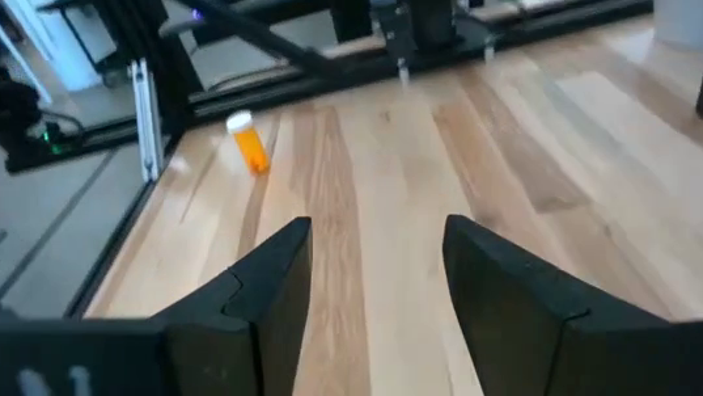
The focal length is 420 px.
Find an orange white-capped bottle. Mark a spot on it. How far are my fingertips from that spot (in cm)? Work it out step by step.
Where the fingertips would meet: at (379, 234), depth ≈ 10.9 cm
Orange white-capped bottle: at (238, 122), depth ≈ 42.0 cm
Forward = object depth − fingertip depth = 42.0 − 10.9 = 31.1 cm
Right of the fingertips ≈ -10.9 cm
Down from the fingertips ≈ -5.8 cm
Total distance = √(forward² + right² + down²) = √(31.1² + (-10.9)² + (-5.8)²) = 33.5 cm
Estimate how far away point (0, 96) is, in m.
0.549
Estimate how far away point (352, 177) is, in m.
0.400
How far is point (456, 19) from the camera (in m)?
0.572
